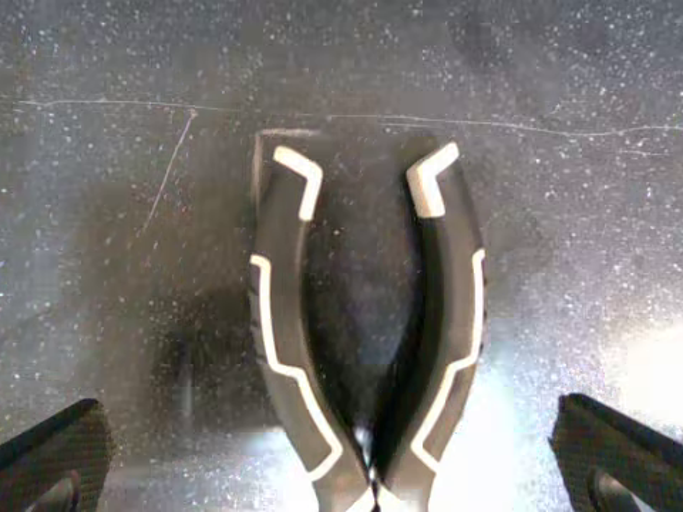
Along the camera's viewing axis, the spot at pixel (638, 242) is 13 cm out.
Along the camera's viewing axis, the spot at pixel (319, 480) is 11 cm out.
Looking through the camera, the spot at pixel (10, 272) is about 11 cm away.
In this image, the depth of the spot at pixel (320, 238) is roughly 12 cm.
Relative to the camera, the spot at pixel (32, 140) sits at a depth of 11 cm.
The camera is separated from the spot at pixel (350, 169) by 12 cm.
